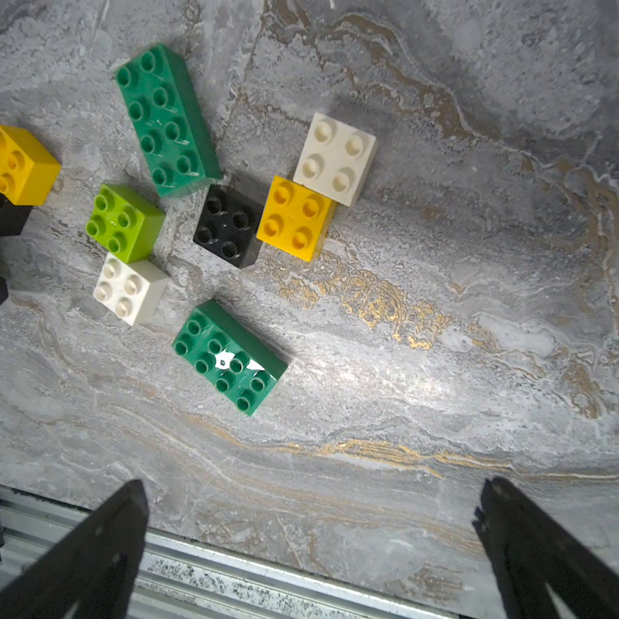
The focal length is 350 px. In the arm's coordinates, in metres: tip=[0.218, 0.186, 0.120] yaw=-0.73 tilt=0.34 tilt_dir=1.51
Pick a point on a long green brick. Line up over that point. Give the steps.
Long green brick: at (154, 80)
Spot straight below the gripper: (363, 355)
Gap right in the picture ≈ -0.111 m
Gap up in the picture ≈ 0.137 m
Picture right, in the arm's axes = (cos(yaw), sin(yaw)) = (cos(-0.73), sin(-0.73)) = (0.745, -0.667)
Picture up, in the arm's axes = (-sin(yaw), cos(yaw)) = (0.667, 0.745)
Move = gap right * picture right + gap up * picture up = -0.111 * (0.745, -0.667) + 0.137 * (0.667, 0.745) = (0.009, 0.176) m
Target = tip + move = (0.218, 0.186) + (0.009, 0.176) = (0.227, 0.362) m
Distance to move = sqrt(0.009^2 + 0.176^2) = 0.176 m
Lined up before moving (within 0.02 m)? 0.176 >= 0.02, so no
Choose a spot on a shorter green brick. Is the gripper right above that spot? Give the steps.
Shorter green brick: at (212, 342)
Spot straight below the gripper: (363, 355)
Gap right in the picture ≈ -0.087 m
Gap up in the picture ≈ 0.006 m
Picture right, in the arm's axes = (cos(yaw), sin(yaw)) = (cos(-0.73), sin(-0.73)) = (0.745, -0.667)
Picture up, in the arm's axes = (-sin(yaw), cos(yaw)) = (0.667, 0.745)
Move = gap right * picture right + gap up * picture up = -0.087 * (0.745, -0.667) + 0.006 * (0.667, 0.745) = (-0.061, 0.062) m
Target = tip + move = (0.218, 0.186) + (-0.061, 0.062) = (0.157, 0.248) m
Distance to move = sqrt((-0.061)^2 + 0.062^2) = 0.087 m
Lined up (within 0.02 m)? 0.087 >= 0.02, so no
